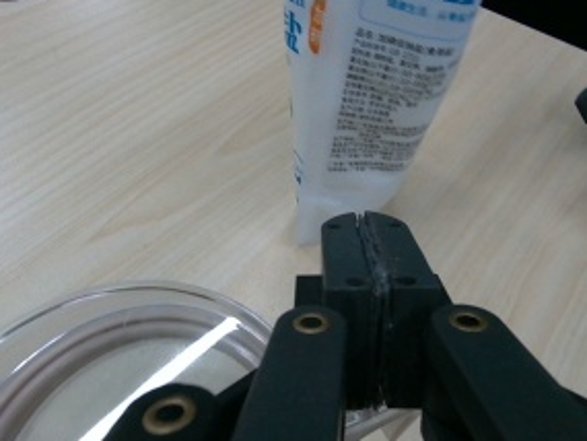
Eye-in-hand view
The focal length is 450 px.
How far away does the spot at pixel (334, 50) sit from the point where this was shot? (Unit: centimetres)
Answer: 15 cm
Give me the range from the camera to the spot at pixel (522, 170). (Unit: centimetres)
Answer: 26 cm
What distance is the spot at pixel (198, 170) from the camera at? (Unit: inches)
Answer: 10 in
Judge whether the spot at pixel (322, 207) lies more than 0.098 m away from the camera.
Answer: Yes
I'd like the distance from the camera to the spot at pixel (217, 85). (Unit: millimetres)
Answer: 311 mm
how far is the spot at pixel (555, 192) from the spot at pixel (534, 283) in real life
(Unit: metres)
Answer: 0.07 m
